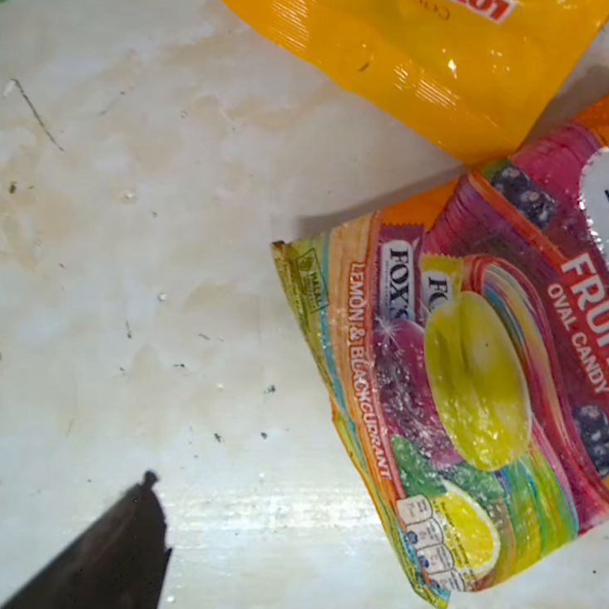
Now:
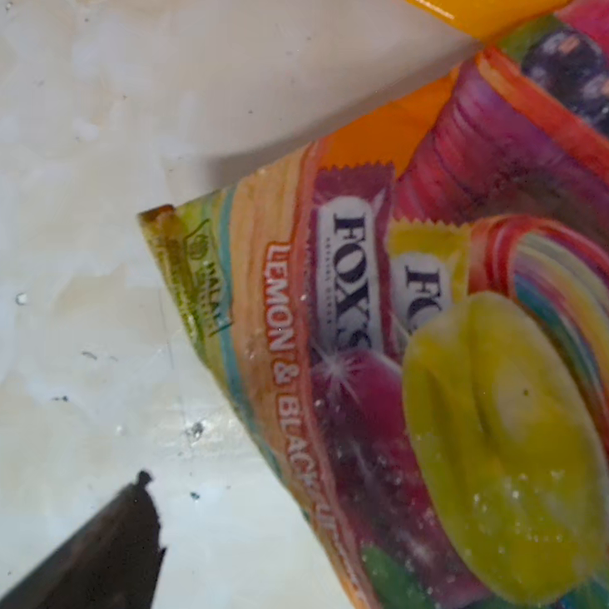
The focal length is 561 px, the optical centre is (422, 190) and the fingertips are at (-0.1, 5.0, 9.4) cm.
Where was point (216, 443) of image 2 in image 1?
[282, 399]
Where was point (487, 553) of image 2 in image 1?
[463, 436]
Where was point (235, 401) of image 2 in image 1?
[320, 353]
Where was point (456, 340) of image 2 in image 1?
[453, 315]
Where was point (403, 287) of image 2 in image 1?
[427, 287]
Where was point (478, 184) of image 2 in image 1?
[468, 238]
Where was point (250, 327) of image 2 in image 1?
[338, 307]
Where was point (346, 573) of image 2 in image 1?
[371, 462]
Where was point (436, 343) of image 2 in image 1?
[443, 316]
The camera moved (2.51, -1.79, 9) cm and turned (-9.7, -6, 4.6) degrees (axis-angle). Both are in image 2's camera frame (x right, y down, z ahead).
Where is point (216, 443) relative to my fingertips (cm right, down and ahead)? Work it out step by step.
In image 1: (282, 399)
Lens distortion: small
Without the rotation = (282, 399) rotated by (9.7, 6, -4.6) degrees = (360, 301)
Shift in x = 360 − 216 = 144 px
Pixels from centre = 360 − 422 = -62 px
Depth = (focal length × move right − pixels from centre × move ahead) / shift = (561 × 2.51 − (-62) × 9) / 144 = (1408.11 − (-558)) / 144 = 1966.11 / 144 = 13.7 cm
Right of the camera ≈ -5.0 cm
Down from the camera ≈ 5.8 cm
From the fingertips = (right, down, depth) − fingertips = (-5.0, 5.8, 13.7) − (-0.1, 5.0, 9.4) = (-4.9, 0.8, 4.3) cm
Is that point where the fingertips would close? no
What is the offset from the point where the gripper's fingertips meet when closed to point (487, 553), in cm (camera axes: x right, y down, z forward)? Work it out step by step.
In image 1: (463, 436)
Lens distortion: small
Without the rotation = (463, 436) rotated by (9.7, 6, -4.6) degrees = (534, 326)
Shift in y = 326 − 553 = -227 px
Pixels from centre = 326 − 190 = 136 px
Depth = (focal length × move down − pixels from centre × move ahead) / shift = (561 × (-1.79) − 136 × 9) / (-227) = (-1004.19 − 1224) / (-227) = -2228.19 / (-227) = 9.8 cm
Right of the camera ≈ 1.1 cm
Down from the camera ≈ 5.9 cm
From the fingertips = (right, down, depth) − fingertips = (1.1, 5.9, 9.8) − (-0.1, 5.0, 9.4) = (1.2, 0.9, 0.4) cm
Is that point where the fingertips would close? yes
